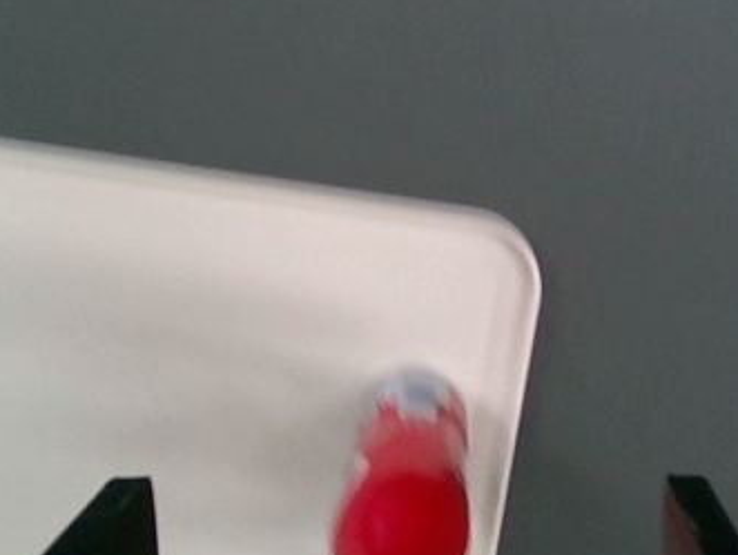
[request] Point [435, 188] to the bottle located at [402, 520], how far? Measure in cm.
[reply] 16.0 centimeters
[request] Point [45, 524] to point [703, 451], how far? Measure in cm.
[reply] 32.4 centimeters
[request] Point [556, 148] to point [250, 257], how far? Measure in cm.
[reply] 15.1 centimeters
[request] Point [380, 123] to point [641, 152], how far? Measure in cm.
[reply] 12.2 centimeters
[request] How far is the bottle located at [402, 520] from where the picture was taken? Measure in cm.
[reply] 29.7 centimeters
